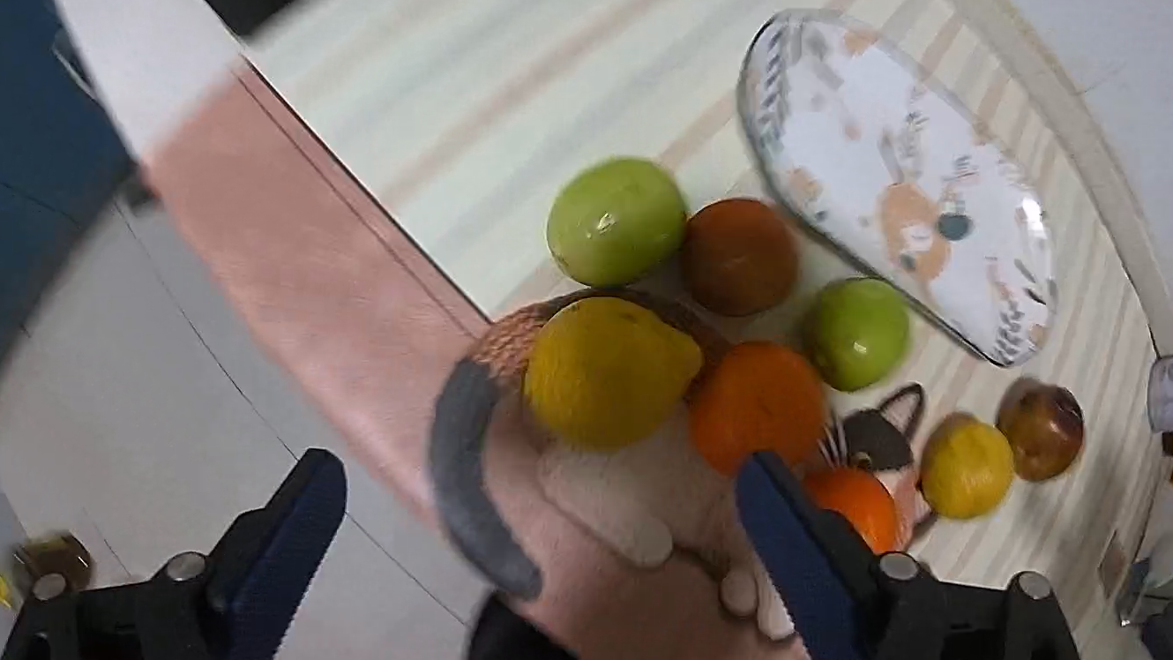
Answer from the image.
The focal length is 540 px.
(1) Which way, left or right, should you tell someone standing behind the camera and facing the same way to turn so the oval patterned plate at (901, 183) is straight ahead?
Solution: Right.
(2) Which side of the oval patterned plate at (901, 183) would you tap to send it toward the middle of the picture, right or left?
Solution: Right.
